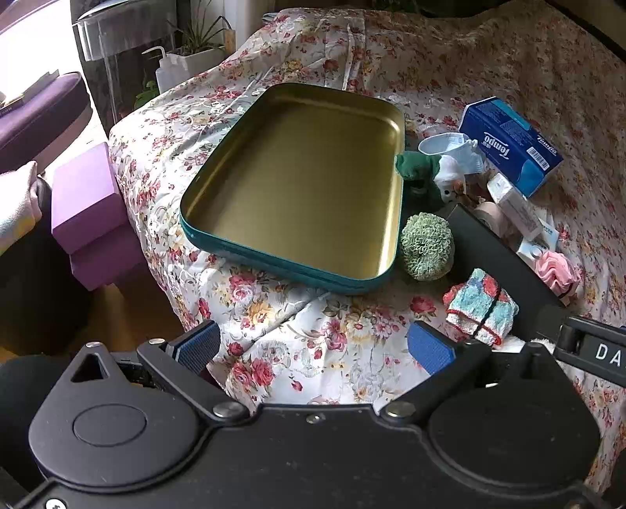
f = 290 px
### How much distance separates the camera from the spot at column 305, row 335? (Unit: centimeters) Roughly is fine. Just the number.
23

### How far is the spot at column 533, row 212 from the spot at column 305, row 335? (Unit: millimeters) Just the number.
280

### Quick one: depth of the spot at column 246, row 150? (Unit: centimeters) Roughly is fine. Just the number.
33

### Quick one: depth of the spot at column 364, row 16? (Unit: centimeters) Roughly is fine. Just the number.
46

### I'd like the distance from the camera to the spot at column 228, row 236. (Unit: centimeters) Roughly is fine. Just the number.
27

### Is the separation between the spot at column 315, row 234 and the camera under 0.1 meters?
no

